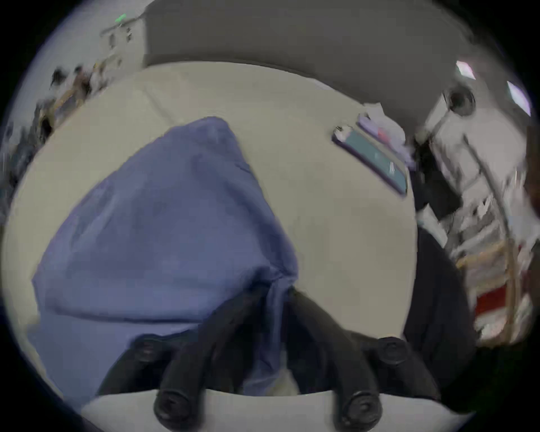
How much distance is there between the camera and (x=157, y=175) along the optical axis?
0.345 feet

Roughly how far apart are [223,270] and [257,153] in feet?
0.46

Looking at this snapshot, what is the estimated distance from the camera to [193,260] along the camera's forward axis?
9.0cm

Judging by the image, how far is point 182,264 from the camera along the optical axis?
0.09m

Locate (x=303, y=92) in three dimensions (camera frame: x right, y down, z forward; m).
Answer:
(0.082, -0.307, 0.313)

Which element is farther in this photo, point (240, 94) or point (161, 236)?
point (240, 94)

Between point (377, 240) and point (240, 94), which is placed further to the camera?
point (240, 94)

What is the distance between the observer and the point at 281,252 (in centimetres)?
10.1

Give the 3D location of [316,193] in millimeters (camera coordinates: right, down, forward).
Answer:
(52, -26, 173)

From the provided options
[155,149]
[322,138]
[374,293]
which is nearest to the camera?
[155,149]

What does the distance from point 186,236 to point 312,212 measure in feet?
0.40

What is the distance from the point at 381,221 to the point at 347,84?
0.47m

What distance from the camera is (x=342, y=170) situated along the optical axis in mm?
198

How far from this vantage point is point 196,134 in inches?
5.02

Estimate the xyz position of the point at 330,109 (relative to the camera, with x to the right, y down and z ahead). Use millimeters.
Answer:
(134, -238, 288)

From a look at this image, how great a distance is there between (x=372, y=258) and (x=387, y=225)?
2.36 inches

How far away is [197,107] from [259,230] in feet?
0.85

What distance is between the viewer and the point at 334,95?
1.157ft

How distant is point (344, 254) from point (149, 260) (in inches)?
6.64

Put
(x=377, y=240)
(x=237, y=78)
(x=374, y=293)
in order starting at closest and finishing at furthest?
(x=374, y=293) < (x=377, y=240) < (x=237, y=78)

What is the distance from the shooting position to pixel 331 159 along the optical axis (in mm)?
203

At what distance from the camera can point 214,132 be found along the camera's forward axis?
5.20 inches

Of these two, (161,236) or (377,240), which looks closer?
(161,236)
